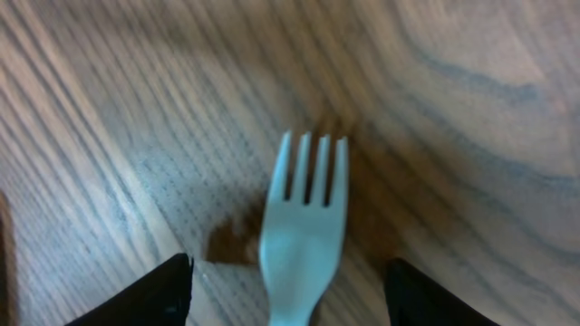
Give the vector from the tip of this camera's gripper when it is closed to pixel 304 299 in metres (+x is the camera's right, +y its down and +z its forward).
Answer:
(0.005, 0.011, 0.001)

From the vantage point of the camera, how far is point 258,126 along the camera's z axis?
0.309 ft

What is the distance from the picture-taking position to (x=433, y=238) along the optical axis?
9.5cm

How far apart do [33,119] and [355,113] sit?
0.361 ft

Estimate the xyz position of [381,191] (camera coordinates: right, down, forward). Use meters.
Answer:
(0.029, 0.009, 0.094)

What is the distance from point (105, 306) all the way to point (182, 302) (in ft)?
0.098

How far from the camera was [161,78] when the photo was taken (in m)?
0.094

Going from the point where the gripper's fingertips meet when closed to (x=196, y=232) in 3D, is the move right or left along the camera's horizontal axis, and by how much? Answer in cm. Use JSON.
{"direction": "left", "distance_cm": 3.2}

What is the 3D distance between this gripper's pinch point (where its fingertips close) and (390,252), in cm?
3.4

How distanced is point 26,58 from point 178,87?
54 millimetres

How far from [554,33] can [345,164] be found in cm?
6.8

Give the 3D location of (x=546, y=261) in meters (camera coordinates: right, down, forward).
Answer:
(0.081, 0.031, 0.093)

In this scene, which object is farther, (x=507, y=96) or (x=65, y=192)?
(x=65, y=192)

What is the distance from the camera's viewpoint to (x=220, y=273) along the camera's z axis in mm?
105

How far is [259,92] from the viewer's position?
9.2 cm

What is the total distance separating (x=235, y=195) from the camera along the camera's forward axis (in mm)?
99

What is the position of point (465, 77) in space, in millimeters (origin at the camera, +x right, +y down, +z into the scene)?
(51, -25, 86)

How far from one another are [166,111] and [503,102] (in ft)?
0.341

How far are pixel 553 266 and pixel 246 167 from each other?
0.103 metres

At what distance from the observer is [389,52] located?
0.283ft

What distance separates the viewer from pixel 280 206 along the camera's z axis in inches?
3.78

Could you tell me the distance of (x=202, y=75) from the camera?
0.305 feet

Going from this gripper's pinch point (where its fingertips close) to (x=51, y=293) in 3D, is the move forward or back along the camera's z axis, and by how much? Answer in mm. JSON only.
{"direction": "forward", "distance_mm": 19}
